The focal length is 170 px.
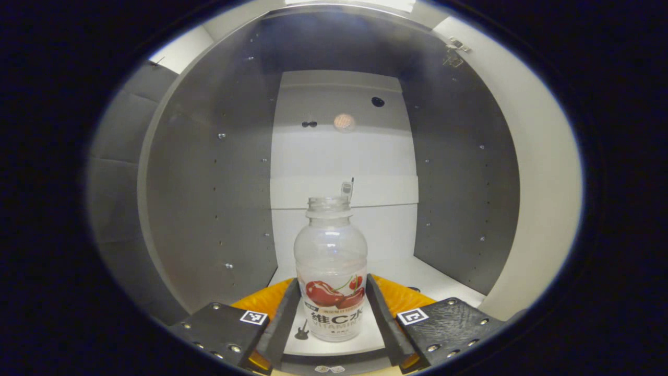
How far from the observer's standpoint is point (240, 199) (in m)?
0.212

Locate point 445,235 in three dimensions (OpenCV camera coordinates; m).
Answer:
(0.226, 0.104, 0.268)

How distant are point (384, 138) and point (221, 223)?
15.72 inches

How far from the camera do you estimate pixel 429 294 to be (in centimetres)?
20.1

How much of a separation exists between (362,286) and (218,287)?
0.152 metres

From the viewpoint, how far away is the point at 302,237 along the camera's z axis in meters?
0.127

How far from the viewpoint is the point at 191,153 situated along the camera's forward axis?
10.5 cm

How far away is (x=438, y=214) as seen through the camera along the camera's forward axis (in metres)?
0.297

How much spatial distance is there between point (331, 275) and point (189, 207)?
135 millimetres

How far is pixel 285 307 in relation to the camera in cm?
8.4

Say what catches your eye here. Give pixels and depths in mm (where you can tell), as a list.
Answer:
- grey cabinet (208,183): 135 mm
- clear bottle (331,261)
- white shelf (417,274): 283 mm

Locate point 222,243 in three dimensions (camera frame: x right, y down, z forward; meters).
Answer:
(-0.126, 0.071, 0.152)

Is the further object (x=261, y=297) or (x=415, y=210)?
(x=415, y=210)

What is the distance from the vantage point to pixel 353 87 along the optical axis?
39.0cm

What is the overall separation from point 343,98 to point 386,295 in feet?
1.527

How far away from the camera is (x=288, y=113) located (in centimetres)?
36.9

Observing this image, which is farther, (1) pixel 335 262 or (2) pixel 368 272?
(2) pixel 368 272

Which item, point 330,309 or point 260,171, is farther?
point 260,171
